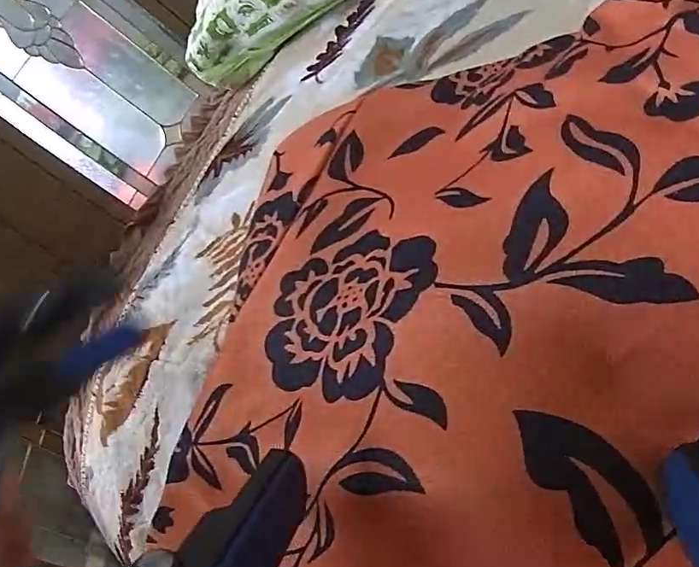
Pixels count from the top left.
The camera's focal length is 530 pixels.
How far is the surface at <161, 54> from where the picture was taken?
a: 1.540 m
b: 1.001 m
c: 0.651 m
b
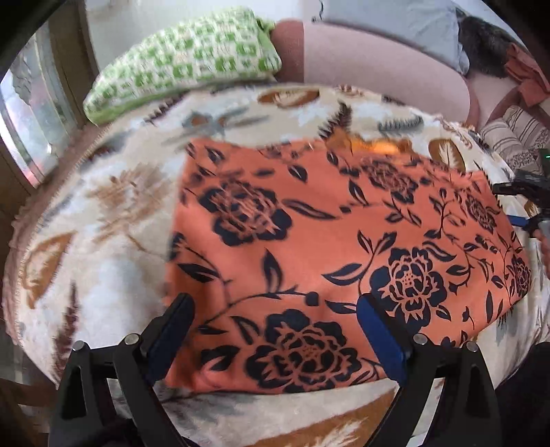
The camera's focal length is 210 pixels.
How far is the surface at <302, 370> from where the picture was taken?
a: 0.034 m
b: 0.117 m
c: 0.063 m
b
